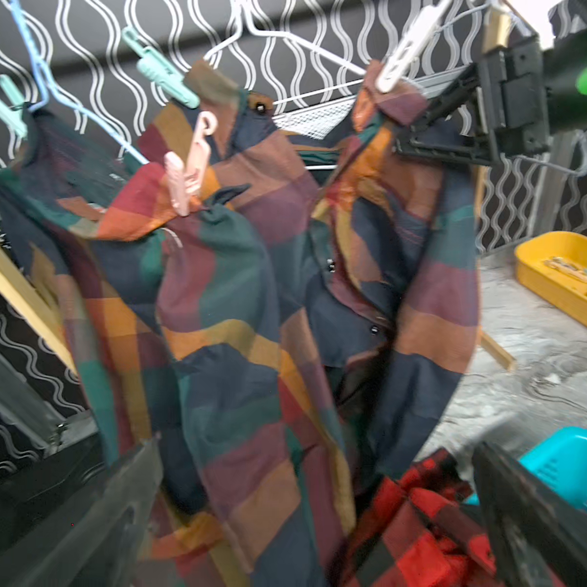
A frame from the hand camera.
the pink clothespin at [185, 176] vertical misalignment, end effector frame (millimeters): 43 up
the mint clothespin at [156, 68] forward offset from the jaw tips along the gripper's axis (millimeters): 282
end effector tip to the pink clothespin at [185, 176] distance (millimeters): 201
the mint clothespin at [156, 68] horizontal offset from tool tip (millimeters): 146 left
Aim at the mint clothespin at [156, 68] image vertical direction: up
